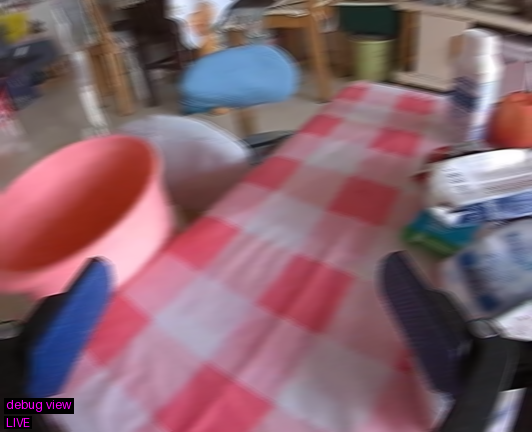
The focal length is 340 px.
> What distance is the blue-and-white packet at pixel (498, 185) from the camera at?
I'd estimate 21.2 cm.
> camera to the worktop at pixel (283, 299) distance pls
I'd say 24.3 cm.
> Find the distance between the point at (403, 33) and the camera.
120.4 cm, roughly.
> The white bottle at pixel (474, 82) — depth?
About 28.8 cm.
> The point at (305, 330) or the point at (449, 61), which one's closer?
The point at (305, 330) is closest.
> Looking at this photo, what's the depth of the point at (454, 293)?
Depth: 20.0 cm.
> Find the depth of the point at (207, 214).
I'd say 32.2 cm.
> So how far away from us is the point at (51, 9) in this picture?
Roughly 238.4 cm from the viewpoint.
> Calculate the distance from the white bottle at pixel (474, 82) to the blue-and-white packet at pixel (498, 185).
Estimated: 14.8 cm.
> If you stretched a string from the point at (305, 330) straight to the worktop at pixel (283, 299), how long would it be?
It comes to 3.1 cm.
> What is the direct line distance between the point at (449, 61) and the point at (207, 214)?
~131.2 cm
